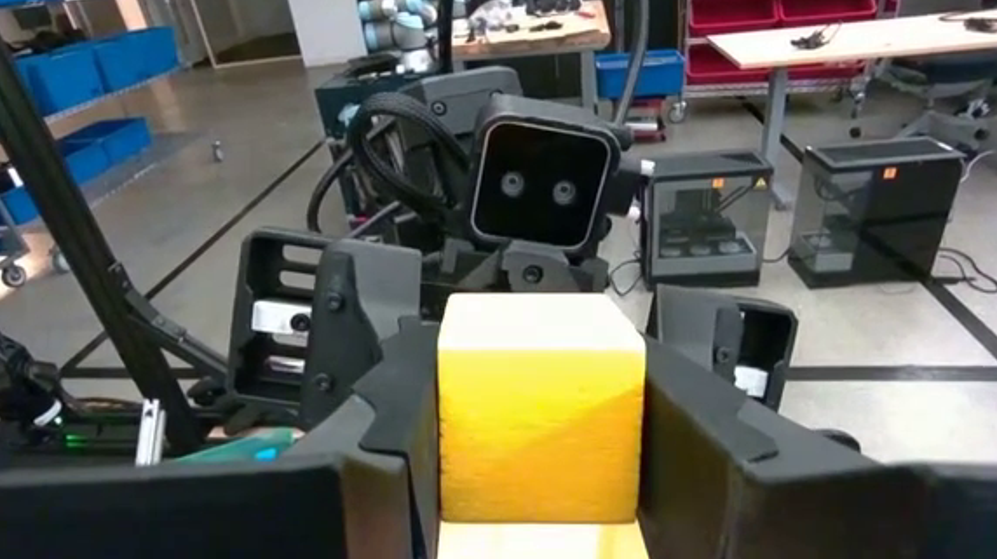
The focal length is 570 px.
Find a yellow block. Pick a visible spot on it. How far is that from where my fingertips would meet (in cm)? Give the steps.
Where the fingertips would meet: pixel (537, 347), depth ≈ 10.9 cm
Yellow block: pixel (541, 352), depth ≈ 8.0 cm
Ahead = object depth - fingertip depth = 8.0 - 10.9 = -2.9 cm
Right of the fingertips ≈ -0.2 cm
Down from the fingertips ≈ -0.4 cm
Distance = √(ahead² + right² + down²) = √((-2.9)² + (-0.2)² + (-0.4)²) = 2.9 cm
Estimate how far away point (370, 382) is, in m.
0.078
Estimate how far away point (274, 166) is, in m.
4.278
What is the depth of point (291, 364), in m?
0.193
